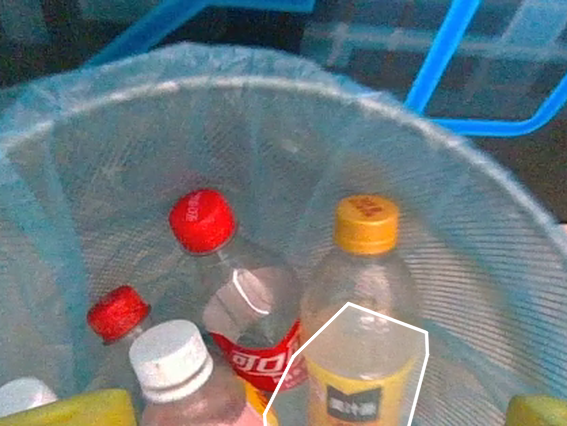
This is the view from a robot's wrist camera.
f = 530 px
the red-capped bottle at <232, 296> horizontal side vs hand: Left
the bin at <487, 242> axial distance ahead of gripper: 13.6 centimetres
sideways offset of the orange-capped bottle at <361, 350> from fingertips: Right by 2.2 centimetres
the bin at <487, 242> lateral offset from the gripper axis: Right by 7.3 centimetres
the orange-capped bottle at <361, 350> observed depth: 26.4 centimetres
